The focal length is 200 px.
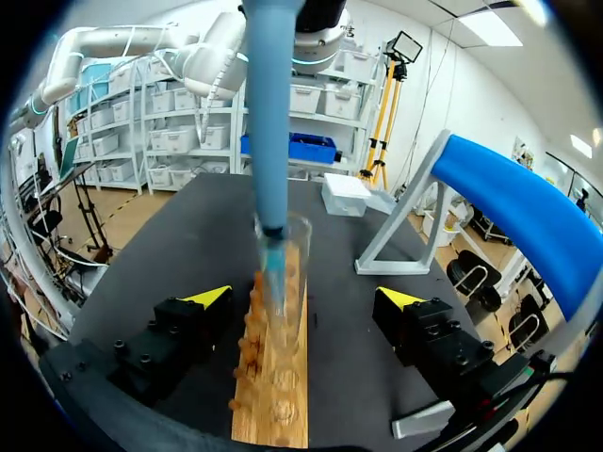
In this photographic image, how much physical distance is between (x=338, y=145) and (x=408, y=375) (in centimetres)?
226.6

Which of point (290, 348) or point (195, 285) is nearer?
point (290, 348)

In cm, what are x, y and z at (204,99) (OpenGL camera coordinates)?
(-94.2, 113.4, -143.7)

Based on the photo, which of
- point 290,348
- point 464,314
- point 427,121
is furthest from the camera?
point 427,121

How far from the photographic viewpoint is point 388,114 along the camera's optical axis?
1.88 metres

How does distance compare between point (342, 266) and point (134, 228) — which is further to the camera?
point (134, 228)

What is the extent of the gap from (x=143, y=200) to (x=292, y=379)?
2.52 meters

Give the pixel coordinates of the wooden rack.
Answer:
(273, 419)

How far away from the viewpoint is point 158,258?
289 mm

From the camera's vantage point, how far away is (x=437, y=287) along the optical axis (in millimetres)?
319

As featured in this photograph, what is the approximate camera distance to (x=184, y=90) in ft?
4.43

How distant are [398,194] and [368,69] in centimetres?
165.1

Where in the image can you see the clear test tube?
(286, 273)

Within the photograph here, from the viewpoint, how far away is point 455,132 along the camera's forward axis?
1.97 m

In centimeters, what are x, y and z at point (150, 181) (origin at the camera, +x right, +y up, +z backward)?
(-183.8, 46.2, -179.6)

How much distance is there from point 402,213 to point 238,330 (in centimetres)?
28.5

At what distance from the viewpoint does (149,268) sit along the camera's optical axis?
264mm

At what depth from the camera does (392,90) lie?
172.7 centimetres

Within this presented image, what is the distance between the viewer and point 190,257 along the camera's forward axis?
311 millimetres
